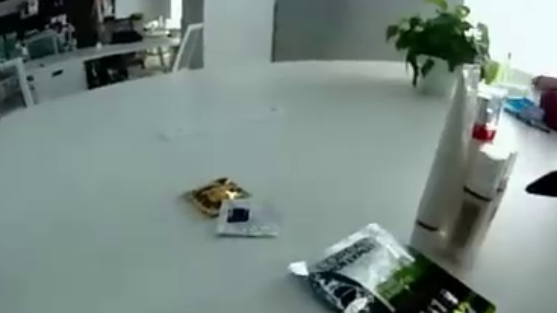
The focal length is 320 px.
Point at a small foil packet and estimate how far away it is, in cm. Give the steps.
Position in the image: (242, 218)
Edge pixels: (218, 217), (277, 217)
Size in pixels = 277 − 218 = 59 px
Actual size ≈ 6.4 cm
Distance = focal length × actual size ÷ size in pixels = 320 × 6.4 ÷ 59 = 34.7 cm
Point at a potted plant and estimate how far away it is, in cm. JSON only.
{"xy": [441, 41], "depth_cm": 85.1}
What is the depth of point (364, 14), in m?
2.653
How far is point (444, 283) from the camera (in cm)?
26.7
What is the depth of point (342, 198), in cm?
38.3
